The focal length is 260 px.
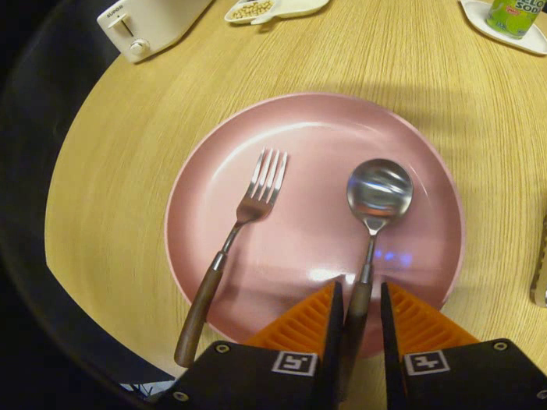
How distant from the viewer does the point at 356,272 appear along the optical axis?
16.0cm

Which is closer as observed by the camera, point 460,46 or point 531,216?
point 531,216

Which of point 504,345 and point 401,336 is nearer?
point 504,345

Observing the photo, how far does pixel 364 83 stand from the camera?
19.7 centimetres

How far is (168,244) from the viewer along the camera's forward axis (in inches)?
7.33

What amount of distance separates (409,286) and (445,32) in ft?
1.051

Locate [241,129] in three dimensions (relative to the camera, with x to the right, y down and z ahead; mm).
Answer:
(-28, -65, 190)

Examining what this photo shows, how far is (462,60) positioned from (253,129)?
229 mm

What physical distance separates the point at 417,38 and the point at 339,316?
31.0 cm

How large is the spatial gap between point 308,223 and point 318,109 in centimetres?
9.6

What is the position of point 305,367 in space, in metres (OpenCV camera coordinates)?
(0.004, 0.059, 0.066)

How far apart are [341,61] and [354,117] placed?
10.0 cm

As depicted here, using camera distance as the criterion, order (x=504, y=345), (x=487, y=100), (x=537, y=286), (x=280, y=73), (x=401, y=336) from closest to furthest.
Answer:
(x=504, y=345) < (x=401, y=336) < (x=537, y=286) < (x=487, y=100) < (x=280, y=73)

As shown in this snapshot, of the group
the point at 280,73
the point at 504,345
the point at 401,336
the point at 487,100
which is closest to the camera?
the point at 504,345

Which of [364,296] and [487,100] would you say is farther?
[487,100]

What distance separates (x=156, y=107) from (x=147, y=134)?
42 millimetres

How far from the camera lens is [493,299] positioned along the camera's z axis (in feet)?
0.405

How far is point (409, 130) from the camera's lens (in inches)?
5.66

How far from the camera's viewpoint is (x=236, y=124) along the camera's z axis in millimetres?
187

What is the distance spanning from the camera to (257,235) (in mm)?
189

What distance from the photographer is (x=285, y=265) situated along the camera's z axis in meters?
0.178

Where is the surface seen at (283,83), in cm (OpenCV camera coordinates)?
(0.2, -13.4, 22.4)

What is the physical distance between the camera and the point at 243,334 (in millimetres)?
161
